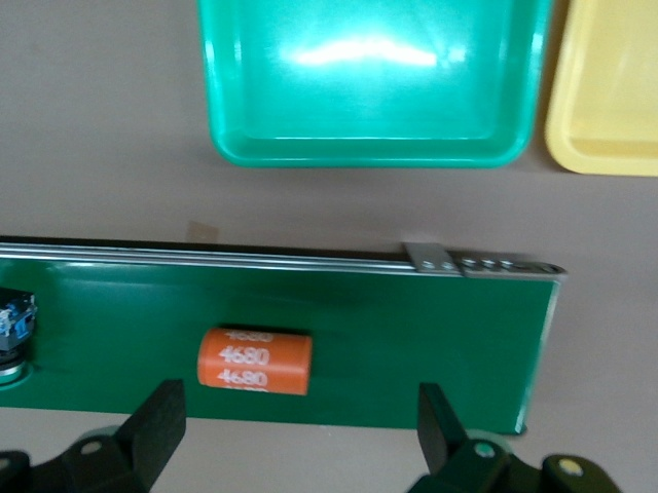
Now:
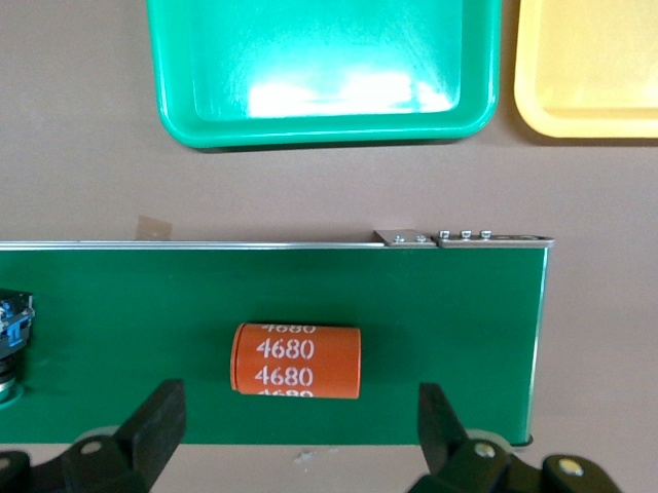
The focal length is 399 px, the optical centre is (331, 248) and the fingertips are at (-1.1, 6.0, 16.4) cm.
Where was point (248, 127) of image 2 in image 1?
[294, 150]
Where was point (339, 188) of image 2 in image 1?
[374, 204]
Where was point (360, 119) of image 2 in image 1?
[397, 146]
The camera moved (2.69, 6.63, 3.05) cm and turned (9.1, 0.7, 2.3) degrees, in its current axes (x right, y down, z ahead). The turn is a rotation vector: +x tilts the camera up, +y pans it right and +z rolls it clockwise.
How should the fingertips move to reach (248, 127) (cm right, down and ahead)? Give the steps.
Match in image 1: (294, 150)
Lens distortion: small
Without the rotation = (294, 150) rotated by (-9.1, -0.7, -2.3) degrees = (288, 217)
Parallax in y = 217 - 127 = 90 px
Pixels from centre = 217 - 248 = -31 px
Depth = (focal length * move down - pixels from centre * move ahead) / parallax = (399 * 6.63 - (-31) * 3.05) / 90 = (2645.37 - (-94.55)) / 90 = 2739.92 / 90 = 30.4 cm
Right of the camera = (x - centre x) * depth / focal length = (248 - 331) * 30.4 / 399 = -6.3 cm
Down from the camera = (y - centre y) * depth / focal length = (127 - 248) * 30.4 / 399 = -9.2 cm
Offset = (right, down, depth) - fingertips = (-6.3, -9.2, 30.4) - (-1.1, 6.0, 16.4) = (-5.2, -15.2, 14.0) cm
Between the fingers? no
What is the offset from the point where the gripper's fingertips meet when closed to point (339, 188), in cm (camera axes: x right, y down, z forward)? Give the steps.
Match in image 1: (374, 204)
Lens distortion: small
Without the rotation = (374, 204) rotated by (-9.1, -0.7, -2.3) degrees = (368, 266)
Parallax in y = 266 - 188 = 78 px
Pixels from centre = 266 - 248 = 18 px
Depth = (focal length * move down - pixels from centre * move ahead) / parallax = (399 * 6.63 - 18 * 3.05) / 78 = (2645.37 - 54.9) / 78 = 2590.47 / 78 = 33.2 cm
Right of the camera = (x - centre x) * depth / focal length = (339 - 331) * 33.2 / 399 = 0.7 cm
Down from the camera = (y - centre y) * depth / focal length = (188 - 248) * 33.2 / 399 = -5.0 cm
Offset = (right, down, depth) - fingertips = (0.7, -5.0, 33.2) - (-1.1, 6.0, 16.4) = (1.8, -11.0, 16.8) cm
Between the fingers? no
